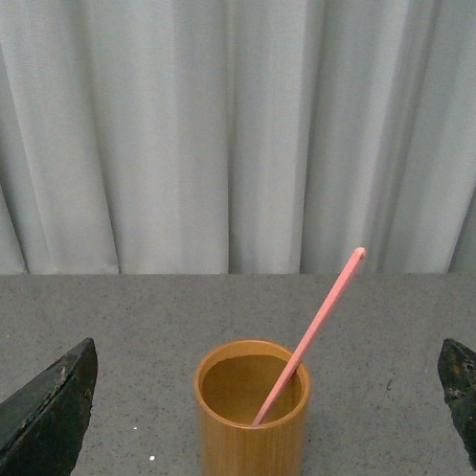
1. How far forward must the end effector still travel before its fingertips come level with the cup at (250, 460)? Reply in plain English.
Roughly 9.7cm ahead of the tips.
